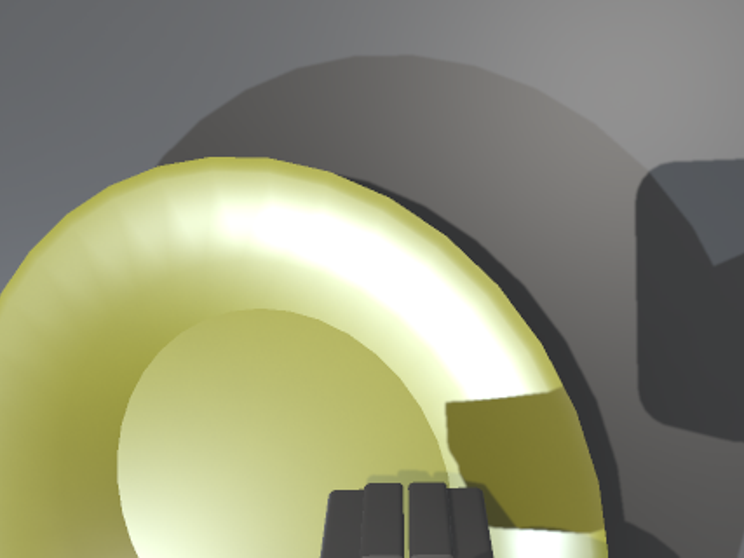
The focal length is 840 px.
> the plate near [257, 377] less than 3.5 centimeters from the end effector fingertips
No
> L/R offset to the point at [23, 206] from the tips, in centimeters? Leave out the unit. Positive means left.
9.5
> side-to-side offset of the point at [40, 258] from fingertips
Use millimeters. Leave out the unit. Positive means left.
80
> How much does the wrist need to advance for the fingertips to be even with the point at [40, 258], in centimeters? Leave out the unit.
3.7
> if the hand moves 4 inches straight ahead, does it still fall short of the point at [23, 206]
No
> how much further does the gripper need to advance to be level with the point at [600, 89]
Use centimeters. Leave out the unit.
2.1
